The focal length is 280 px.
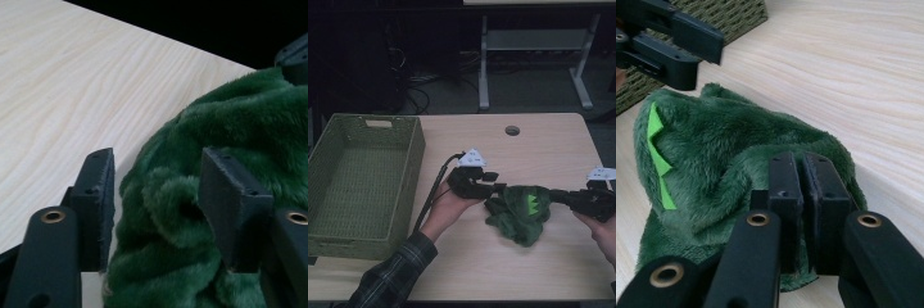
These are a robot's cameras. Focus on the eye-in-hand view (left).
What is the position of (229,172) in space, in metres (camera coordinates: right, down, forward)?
(0.022, 0.006, 0.086)

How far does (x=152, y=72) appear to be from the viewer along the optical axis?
34.1 cm

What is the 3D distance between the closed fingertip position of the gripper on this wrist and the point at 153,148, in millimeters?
62

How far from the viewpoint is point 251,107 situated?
0.138 metres

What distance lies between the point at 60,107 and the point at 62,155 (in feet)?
0.212

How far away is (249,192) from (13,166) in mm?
199

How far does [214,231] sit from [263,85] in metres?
0.107

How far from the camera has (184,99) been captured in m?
0.318

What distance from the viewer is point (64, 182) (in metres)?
0.217

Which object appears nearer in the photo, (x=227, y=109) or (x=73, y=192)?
(x=73, y=192)

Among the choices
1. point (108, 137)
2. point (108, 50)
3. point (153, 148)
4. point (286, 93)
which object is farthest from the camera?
point (108, 50)

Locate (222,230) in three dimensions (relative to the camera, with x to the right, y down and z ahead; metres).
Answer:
(0.020, 0.023, 0.086)

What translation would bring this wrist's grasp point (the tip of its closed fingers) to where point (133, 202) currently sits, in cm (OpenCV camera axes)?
(-1.2, 1.9, 3.8)

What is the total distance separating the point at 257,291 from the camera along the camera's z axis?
5.56 inches

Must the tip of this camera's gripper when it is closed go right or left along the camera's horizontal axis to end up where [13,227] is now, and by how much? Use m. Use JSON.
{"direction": "left", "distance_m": 0.099}

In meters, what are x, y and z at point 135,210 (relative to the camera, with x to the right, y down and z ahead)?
(-0.010, 0.031, 0.149)

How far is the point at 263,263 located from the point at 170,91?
26.5cm

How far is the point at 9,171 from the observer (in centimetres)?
21.5

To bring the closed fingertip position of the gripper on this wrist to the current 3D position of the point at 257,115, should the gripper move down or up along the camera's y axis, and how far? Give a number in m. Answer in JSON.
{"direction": "up", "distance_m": 0.025}

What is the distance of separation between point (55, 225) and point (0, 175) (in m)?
0.174

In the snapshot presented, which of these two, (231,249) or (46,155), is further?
(46,155)

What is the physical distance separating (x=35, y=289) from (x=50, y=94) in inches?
10.44

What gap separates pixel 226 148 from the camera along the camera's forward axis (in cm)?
14.6

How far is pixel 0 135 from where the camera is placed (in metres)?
0.237

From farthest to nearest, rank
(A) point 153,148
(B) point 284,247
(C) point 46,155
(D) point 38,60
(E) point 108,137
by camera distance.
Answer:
(D) point 38,60
(E) point 108,137
(C) point 46,155
(A) point 153,148
(B) point 284,247

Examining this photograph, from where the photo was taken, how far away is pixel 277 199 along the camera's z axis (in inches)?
4.24

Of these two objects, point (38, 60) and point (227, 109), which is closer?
point (227, 109)
